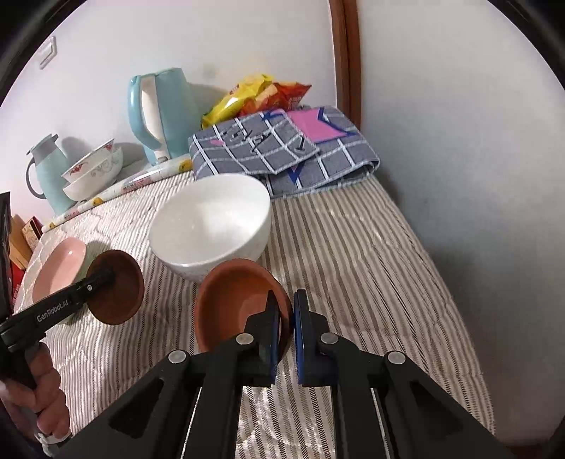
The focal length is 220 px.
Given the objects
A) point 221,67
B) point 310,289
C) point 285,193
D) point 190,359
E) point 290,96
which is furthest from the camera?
point 221,67

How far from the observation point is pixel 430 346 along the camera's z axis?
142mm

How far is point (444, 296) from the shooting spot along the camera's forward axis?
0.170 metres

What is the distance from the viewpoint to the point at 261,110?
12.71 inches

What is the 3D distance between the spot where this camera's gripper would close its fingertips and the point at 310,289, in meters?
0.068

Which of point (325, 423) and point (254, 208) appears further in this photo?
point (254, 208)

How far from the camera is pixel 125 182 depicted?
0.339 m

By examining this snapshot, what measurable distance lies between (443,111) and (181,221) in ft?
1.284

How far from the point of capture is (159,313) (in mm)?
186

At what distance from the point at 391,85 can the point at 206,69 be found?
0.419 meters

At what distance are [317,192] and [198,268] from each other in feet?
0.619

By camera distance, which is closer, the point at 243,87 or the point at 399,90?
the point at 399,90

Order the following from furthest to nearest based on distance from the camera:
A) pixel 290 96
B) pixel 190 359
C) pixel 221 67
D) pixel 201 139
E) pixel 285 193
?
pixel 221 67 → pixel 290 96 → pixel 201 139 → pixel 285 193 → pixel 190 359

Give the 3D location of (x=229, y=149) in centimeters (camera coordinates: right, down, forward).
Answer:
(-8.6, -13.8, 30.0)

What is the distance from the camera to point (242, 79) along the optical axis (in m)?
0.381

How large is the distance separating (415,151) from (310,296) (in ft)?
1.110

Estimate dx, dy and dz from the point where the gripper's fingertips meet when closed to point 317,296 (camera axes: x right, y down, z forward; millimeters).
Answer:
(26, 13, 60)

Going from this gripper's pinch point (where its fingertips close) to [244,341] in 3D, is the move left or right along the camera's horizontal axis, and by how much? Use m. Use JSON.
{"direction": "left", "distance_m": 0.017}

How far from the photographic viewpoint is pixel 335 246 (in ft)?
0.730

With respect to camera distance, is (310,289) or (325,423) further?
(310,289)

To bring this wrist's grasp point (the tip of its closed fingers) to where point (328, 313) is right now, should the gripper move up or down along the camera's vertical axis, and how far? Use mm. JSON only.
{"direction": "down", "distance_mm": 26}

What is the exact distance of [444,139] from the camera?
0.807 feet

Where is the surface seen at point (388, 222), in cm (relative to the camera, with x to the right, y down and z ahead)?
(12.1, -2.1, 23.8)

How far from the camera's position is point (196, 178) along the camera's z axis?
0.259 metres

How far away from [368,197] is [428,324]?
17.6 cm

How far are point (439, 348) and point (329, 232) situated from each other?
6.53 inches

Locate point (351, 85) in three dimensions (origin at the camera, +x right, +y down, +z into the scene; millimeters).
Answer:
(164, -392, 430)
